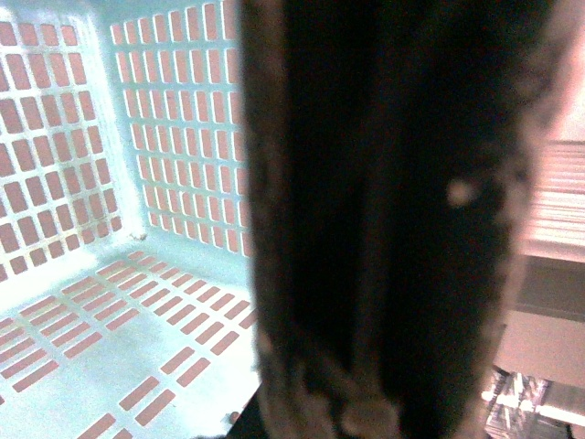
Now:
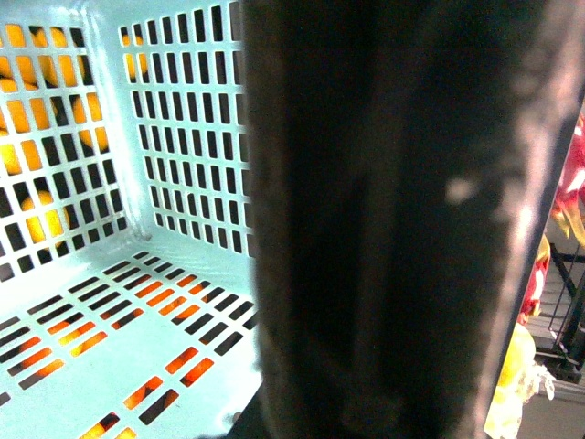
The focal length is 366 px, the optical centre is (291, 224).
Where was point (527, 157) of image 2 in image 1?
moved
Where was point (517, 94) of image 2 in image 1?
on the gripper
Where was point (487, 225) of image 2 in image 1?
on the gripper
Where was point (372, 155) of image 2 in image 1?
moved
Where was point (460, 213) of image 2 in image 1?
on the gripper
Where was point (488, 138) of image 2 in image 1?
on the gripper
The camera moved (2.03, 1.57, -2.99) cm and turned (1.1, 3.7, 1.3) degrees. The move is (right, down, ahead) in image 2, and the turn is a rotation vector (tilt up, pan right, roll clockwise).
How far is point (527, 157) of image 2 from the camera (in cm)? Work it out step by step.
Match in image 1: it moved, so can't triangulate
Depth by eye ≈ 8.3 cm
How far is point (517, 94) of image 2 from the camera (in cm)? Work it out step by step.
Match in image 1: it moves with the camera, so can't triangulate
Depth by eye ≈ 7.7 cm
